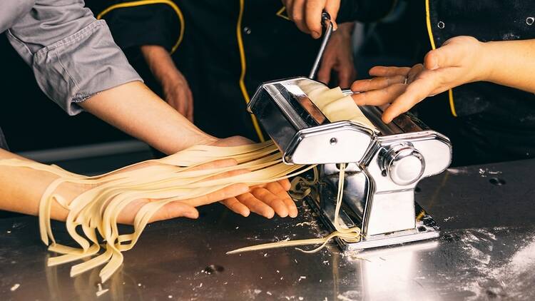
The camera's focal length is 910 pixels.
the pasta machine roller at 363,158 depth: 93 cm.
